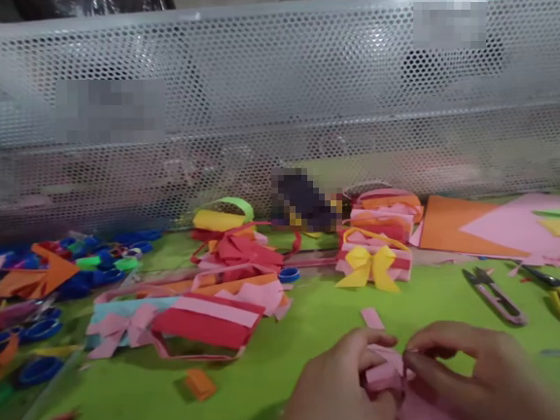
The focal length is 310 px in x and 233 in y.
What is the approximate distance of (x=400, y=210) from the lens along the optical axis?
0.556 meters

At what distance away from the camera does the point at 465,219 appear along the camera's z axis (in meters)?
0.554

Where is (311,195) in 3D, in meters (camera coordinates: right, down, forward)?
(0.066, -0.040, 0.630)

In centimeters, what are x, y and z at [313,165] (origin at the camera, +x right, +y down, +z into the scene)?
(8.3, -14.2, 72.8)

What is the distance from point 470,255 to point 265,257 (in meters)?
0.324

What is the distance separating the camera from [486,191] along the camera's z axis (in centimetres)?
67.0

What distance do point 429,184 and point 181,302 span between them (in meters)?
0.619

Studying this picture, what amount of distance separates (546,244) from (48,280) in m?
0.772

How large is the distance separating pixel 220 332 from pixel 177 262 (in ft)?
0.872

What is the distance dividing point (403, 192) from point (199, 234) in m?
0.419

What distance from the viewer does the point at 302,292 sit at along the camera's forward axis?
44.3cm

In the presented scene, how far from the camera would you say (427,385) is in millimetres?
225

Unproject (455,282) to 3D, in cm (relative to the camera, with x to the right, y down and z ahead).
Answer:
(24.1, 13.3, 39.8)

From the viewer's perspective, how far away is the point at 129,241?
724mm

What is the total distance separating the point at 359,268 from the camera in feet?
1.437

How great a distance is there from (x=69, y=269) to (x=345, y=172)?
571mm

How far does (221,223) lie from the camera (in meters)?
0.620

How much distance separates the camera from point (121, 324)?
0.422 meters
